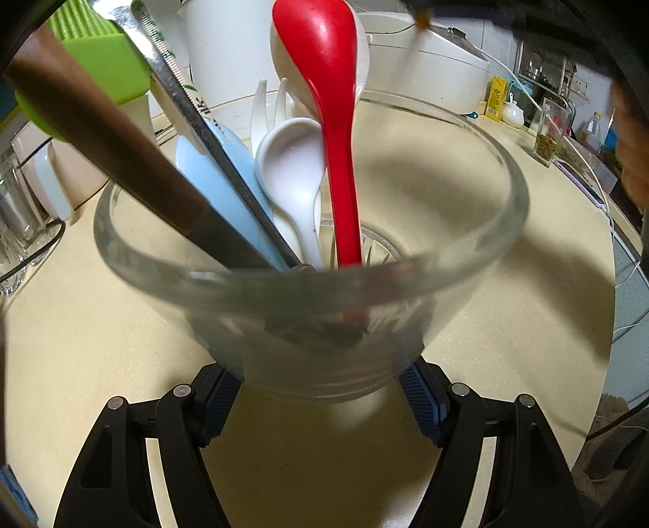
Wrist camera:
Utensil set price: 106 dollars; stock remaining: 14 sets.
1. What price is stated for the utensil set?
106 dollars.
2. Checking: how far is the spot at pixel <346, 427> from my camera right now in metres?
0.101
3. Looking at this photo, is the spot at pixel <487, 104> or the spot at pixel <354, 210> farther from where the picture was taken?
spot at pixel <487, 104>
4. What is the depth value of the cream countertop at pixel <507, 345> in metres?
0.117
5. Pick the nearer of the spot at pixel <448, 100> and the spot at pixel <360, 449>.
spot at pixel <360, 449>
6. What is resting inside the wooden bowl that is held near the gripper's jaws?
The bowl is glass; it holds utensils.
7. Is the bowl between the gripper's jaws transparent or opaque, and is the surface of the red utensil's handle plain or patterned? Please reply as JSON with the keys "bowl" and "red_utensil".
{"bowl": "transparent", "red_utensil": "plain"}
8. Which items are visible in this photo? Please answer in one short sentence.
The photo shows a glass bowl holding several utensils, a countertop, white appliances, drinking glasses, cables and a black gripper.
